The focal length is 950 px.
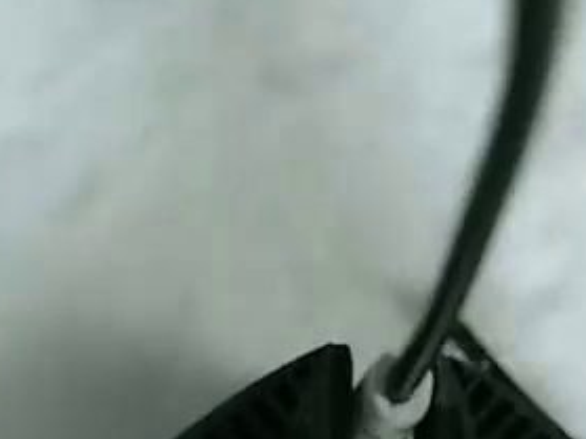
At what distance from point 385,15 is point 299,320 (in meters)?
0.065

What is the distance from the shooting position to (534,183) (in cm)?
18.0

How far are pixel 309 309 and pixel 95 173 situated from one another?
46 millimetres

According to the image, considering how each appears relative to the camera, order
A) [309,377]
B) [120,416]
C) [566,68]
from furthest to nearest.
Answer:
[566,68] → [120,416] → [309,377]

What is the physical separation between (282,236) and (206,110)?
0.028m

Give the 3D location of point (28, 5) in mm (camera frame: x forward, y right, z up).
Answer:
(188, -49, 40)

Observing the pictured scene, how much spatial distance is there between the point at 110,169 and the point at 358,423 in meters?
0.071

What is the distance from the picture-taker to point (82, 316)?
169mm

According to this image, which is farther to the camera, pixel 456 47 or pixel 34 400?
pixel 456 47

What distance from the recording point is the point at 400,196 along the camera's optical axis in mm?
178

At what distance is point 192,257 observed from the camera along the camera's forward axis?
0.173 meters

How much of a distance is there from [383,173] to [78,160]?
0.181ft

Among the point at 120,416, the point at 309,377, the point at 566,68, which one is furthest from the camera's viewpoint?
the point at 566,68

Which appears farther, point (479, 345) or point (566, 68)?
point (566, 68)

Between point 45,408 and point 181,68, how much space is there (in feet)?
0.219

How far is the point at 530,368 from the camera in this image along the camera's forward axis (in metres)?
0.168

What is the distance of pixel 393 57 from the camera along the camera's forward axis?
0.616 feet

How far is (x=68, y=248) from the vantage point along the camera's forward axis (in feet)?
0.566

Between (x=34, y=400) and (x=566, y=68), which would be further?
(x=566, y=68)

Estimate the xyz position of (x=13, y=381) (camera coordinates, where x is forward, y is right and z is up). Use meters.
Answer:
(0.164, -0.046, -0.027)

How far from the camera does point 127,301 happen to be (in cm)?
17.0

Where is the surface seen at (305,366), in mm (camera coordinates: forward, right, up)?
(133, 2, -21)

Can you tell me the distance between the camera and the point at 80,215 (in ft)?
0.573
